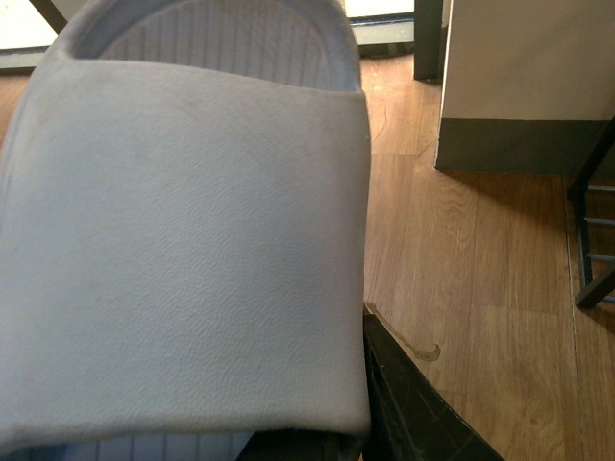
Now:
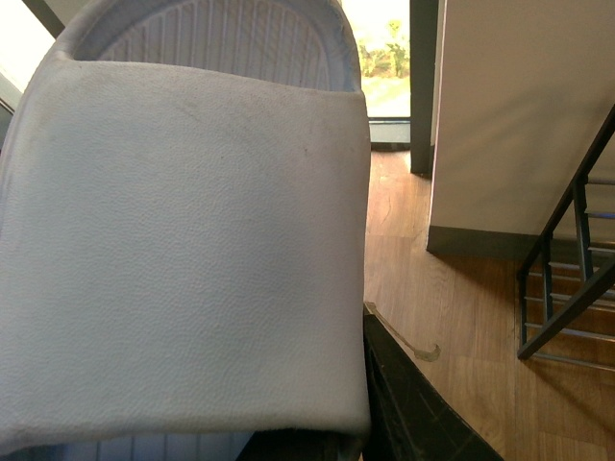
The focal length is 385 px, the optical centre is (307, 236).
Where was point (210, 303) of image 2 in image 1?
moved
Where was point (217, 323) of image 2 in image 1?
moved
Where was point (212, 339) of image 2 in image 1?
moved
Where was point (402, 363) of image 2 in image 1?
on the gripper
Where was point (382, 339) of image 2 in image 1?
on the gripper
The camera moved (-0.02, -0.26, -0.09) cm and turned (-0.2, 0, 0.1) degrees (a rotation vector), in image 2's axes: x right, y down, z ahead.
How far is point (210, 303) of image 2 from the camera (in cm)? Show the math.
In image 1: it moved, so can't triangulate
Depth ≈ 6.1 cm
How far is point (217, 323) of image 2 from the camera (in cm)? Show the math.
In image 1: it moved, so can't triangulate
Depth ≈ 6.1 cm
